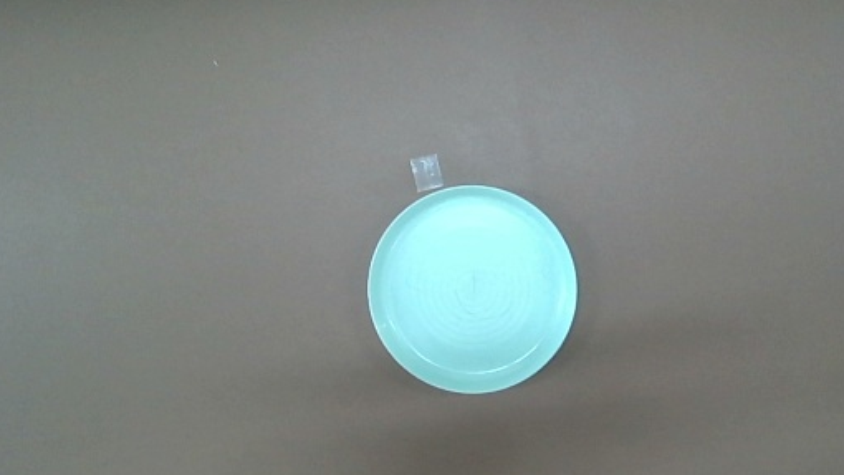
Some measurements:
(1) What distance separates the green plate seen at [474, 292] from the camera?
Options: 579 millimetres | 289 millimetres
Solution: 579 millimetres
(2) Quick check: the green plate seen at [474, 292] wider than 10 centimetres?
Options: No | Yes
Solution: Yes
